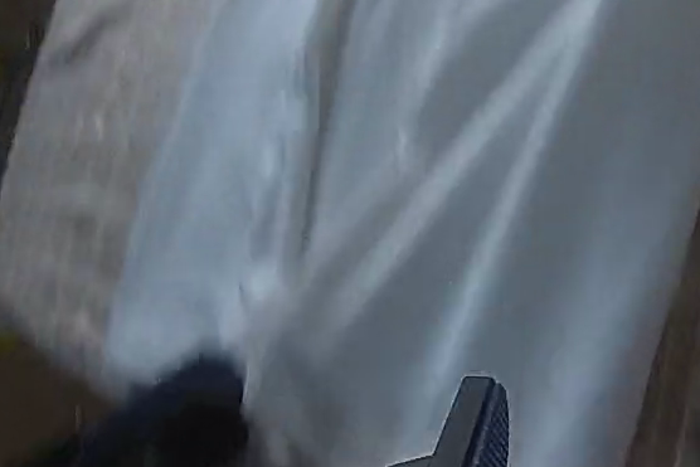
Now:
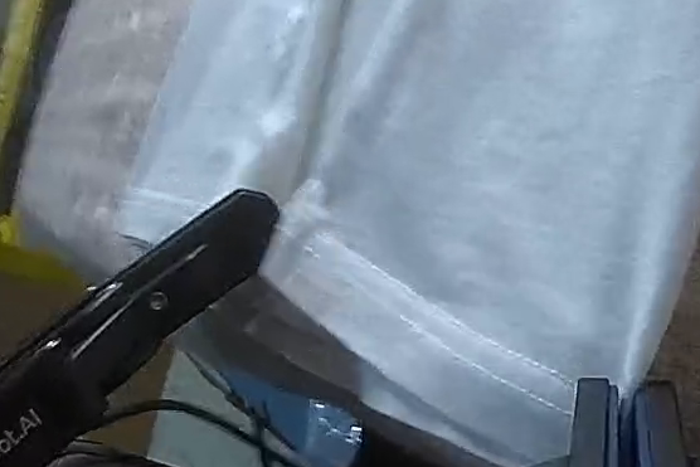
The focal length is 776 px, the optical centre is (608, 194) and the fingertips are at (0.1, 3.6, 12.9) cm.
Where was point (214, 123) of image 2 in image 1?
[197, 264]
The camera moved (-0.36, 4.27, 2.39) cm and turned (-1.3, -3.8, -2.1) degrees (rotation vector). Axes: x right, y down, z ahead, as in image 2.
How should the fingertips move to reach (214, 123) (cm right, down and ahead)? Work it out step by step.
Match in image 1: (197, 264)
Lens distortion: too large to triangulate
Depth by eye ≈ 23.7 cm
Right of the camera ≈ -13.3 cm
Down from the camera ≈ -2.4 cm
Offset = (right, down, depth) − fingertips = (-13.3, -2.4, 23.7) − (0.1, 3.6, 12.9) = (-13.4, -6.0, 10.8) cm
If I closed now, would that point be between the fingertips? no
